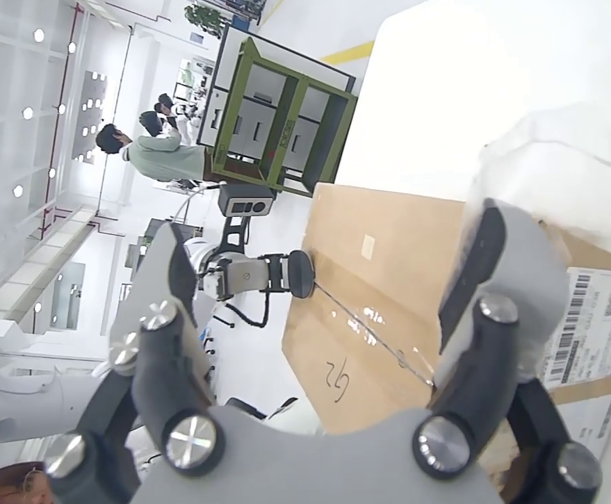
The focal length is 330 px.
Prompt: Is the separation between the surface at <76, 450> and the camera under 9.4 centimeters?
Response: Yep

Prompt: Is the separation between the surface at <94, 75> and the camera under 1000 centimeters?
Response: Yep

Prompt: Is the separation between the shipping label seen at <594, 321> and the camera under 27 centimeters?
Response: Yep

Prompt: Is the separation between the surface at <215, 261> and the camera under 86 centimeters?
Response: Yep

